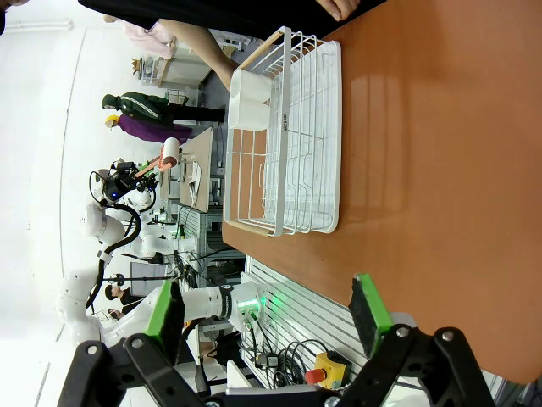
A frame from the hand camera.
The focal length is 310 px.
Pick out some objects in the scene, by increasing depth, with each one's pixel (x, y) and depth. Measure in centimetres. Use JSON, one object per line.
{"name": "white wire dish rack", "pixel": [284, 178], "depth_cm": 54.9}
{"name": "yellow emergency stop box", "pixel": [337, 368], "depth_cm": 66.5}

